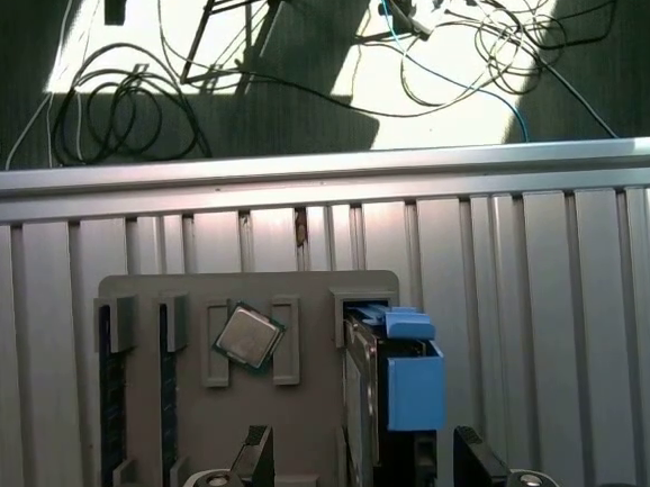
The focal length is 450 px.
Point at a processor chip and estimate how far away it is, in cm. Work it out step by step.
Pixel: (247, 335)
Edges: (226, 324), (272, 351)
Span in the image = sqrt((272 - 226)^2 + (351 - 324)^2) = 53 px
True span: about 3.5 cm
Depth = focal length * true span / span in the image = 450 * 3.5 / 53 = 29.7 cm
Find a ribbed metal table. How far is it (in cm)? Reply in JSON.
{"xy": [542, 331], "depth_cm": 32.7}
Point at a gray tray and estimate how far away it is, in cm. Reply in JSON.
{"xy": [318, 287], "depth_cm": 31.0}
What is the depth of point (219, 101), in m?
1.162
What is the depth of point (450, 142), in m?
1.204
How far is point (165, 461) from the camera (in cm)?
28.5
